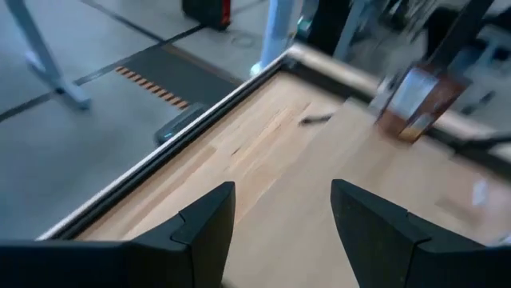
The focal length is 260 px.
sideways alignment to the jar seen at <415, 101> (centimeters; positive means right) ... 23.0
the jar seen at <415, 101> distance along gripper axis (centimeters) ... 29.4
